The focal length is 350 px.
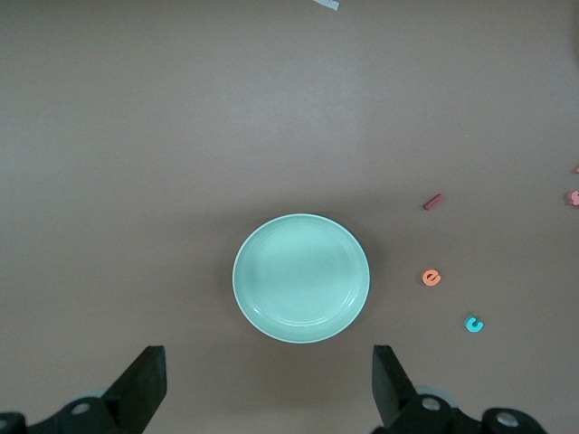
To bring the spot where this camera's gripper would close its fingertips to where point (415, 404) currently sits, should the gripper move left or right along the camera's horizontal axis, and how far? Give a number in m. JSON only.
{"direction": "right", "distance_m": 0.048}

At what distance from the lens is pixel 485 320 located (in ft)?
1.767

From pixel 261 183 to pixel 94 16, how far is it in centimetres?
31.4

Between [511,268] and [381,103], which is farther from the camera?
[511,268]

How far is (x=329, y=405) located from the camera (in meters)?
0.570

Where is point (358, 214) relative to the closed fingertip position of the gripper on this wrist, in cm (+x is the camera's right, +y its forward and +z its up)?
(10.7, 34.7, 7.1)

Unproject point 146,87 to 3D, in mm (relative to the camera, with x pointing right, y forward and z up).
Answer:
(-202, 480, 184)

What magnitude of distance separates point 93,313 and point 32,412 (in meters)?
0.215

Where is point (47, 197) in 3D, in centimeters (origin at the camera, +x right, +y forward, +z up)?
(-36.0, 51.1, 3.4)

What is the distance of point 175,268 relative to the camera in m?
0.529

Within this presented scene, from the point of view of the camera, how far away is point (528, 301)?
532 millimetres

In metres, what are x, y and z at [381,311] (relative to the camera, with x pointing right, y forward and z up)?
(0.137, 0.539, -0.139)

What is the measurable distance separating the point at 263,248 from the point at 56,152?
1.075 feet

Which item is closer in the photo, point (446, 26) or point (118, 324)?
point (446, 26)

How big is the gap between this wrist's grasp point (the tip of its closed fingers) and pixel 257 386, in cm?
45.4

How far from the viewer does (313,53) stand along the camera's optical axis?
18.51 inches

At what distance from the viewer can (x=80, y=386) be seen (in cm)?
57.0

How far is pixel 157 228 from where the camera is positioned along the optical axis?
518 mm

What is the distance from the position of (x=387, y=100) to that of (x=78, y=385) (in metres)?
0.656

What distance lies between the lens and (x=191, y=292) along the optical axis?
0.537m

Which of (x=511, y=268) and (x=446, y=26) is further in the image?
(x=511, y=268)

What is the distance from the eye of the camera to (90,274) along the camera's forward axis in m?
0.533

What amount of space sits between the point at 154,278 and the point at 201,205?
13.6 centimetres

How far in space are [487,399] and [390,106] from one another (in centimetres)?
49.0

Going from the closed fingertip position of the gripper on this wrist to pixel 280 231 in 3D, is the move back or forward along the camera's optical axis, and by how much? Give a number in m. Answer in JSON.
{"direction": "forward", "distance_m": 0.348}
